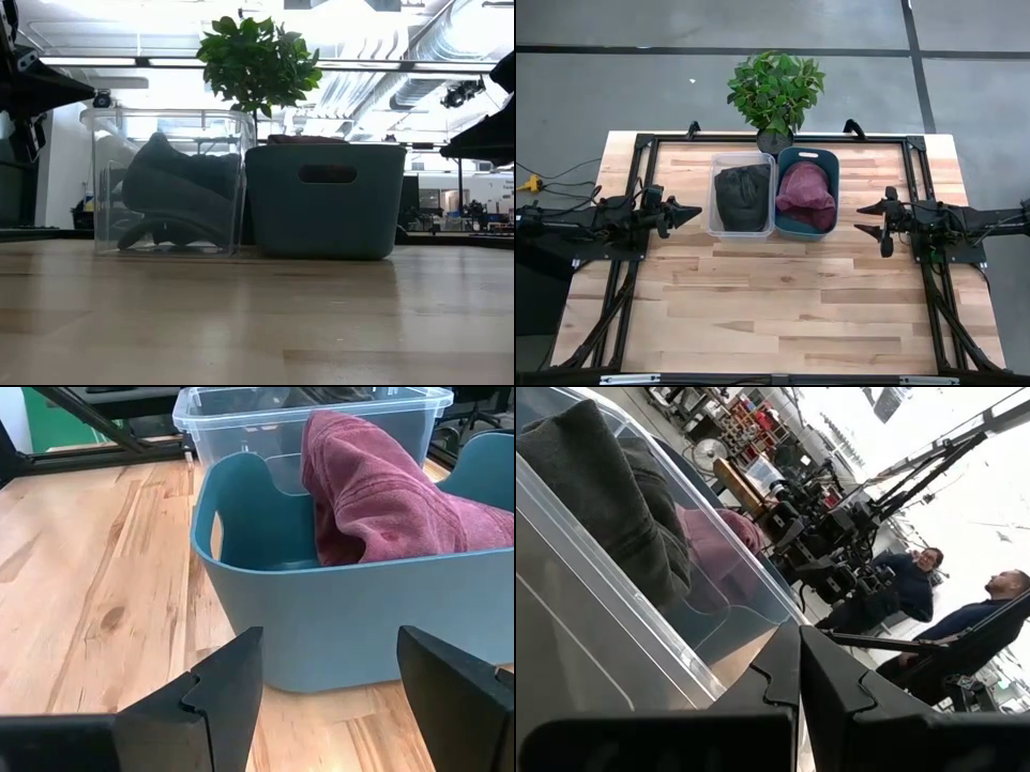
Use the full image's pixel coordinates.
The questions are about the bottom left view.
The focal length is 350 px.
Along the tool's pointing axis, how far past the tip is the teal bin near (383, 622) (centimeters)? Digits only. 7.2
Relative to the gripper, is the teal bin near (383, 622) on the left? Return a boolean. False
